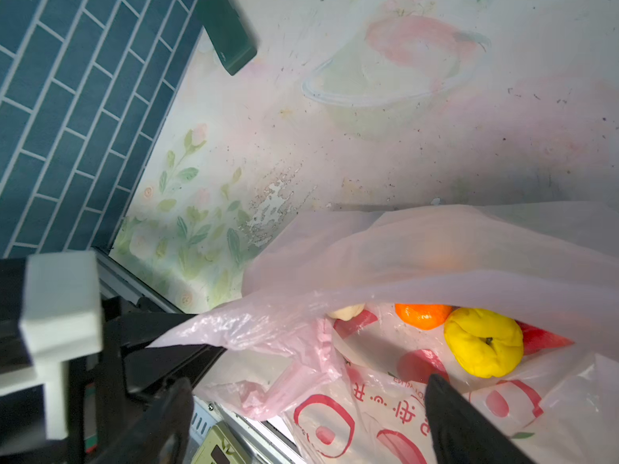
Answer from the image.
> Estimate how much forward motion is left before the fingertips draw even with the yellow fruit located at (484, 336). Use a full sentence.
For the fingertips to be even with the yellow fruit located at (484, 336), the arm must advance 13.1 cm.
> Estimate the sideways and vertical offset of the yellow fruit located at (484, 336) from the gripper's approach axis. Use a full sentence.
Move the gripper 18.0 cm to the right and 11.3 cm down.
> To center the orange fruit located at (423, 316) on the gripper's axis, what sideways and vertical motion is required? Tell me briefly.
Go 13.6 cm to the right and 12.3 cm down.
